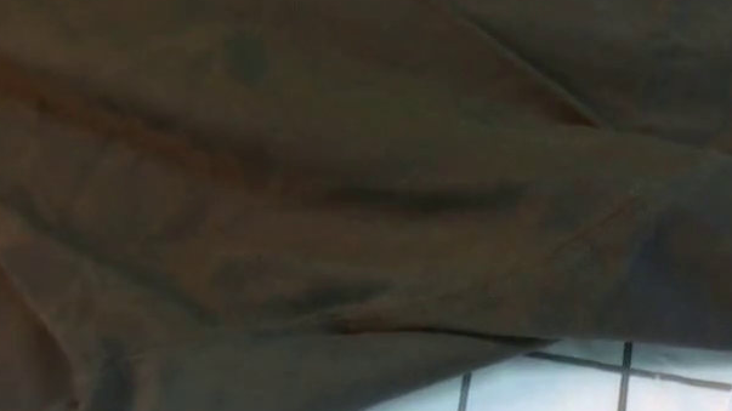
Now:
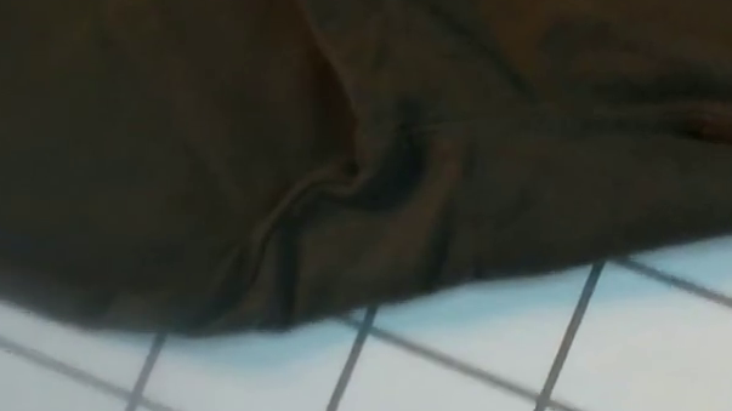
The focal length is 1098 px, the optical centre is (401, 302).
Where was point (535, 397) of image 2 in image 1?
out of view
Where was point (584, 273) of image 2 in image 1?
out of view
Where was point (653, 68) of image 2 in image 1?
[306, 288]
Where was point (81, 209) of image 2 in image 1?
out of view
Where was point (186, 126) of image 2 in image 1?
out of view
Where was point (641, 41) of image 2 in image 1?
[293, 269]
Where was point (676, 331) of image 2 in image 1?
out of view
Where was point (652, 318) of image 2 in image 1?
out of view
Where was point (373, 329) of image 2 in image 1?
out of view
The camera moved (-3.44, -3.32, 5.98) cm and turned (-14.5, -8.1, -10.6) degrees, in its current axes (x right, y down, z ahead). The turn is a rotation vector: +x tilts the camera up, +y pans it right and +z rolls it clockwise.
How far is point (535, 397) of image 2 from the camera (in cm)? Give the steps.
Match in image 1: out of view, so can't triangulate
Estimated depth ≈ 27.0 cm
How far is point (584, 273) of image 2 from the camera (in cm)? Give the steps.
Match in image 1: out of view, so can't triangulate
Estimated depth ≈ 27.1 cm
